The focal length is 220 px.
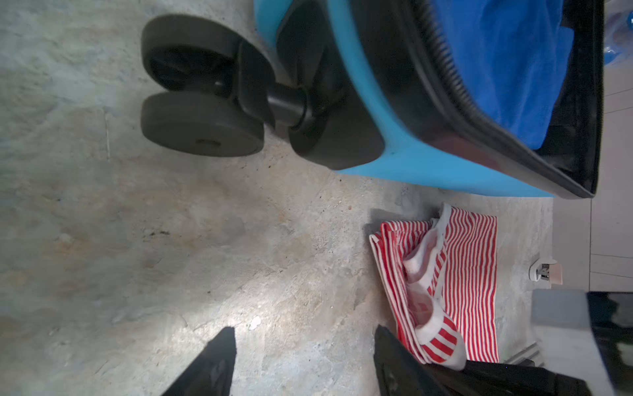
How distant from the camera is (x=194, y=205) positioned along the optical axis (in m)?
0.137

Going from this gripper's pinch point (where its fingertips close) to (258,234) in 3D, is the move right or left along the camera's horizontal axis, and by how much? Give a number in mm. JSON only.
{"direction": "left", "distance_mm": 33}

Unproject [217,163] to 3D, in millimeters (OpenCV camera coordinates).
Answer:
(-58, -28, 143)

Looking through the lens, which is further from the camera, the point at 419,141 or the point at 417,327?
the point at 417,327

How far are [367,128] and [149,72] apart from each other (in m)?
0.106

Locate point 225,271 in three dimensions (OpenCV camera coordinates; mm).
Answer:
(-54, 38, 146)

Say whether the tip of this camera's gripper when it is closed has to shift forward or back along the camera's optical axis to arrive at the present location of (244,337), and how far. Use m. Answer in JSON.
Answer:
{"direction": "forward", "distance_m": 0.057}

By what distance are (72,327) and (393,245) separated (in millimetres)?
225

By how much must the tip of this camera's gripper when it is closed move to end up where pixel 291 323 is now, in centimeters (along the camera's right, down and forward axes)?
(-1.1, 3.1, 7.6)

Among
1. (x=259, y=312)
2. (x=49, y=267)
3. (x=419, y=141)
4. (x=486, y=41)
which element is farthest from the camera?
(x=486, y=41)

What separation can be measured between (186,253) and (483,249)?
37.4cm

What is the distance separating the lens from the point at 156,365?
0.416ft

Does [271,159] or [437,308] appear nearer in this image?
[271,159]

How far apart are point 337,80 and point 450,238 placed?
0.250 meters

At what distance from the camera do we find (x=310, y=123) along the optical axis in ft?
0.388

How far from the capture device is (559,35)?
224 millimetres

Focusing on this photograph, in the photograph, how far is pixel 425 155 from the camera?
0.105 meters

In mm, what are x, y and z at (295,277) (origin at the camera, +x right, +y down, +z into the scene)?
(-9, 49, 171)

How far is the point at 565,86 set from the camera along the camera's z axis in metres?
0.251

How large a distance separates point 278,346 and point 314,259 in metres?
0.065

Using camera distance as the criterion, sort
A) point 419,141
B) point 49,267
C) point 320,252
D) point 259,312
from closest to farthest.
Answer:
point 419,141, point 49,267, point 259,312, point 320,252

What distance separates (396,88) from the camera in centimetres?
6.7

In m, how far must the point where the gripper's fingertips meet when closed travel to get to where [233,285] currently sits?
0.073

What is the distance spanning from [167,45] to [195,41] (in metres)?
0.012

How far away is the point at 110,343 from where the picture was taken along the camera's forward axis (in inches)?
4.59

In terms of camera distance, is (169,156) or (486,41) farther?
(486,41)

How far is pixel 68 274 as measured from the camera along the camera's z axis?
0.357ft
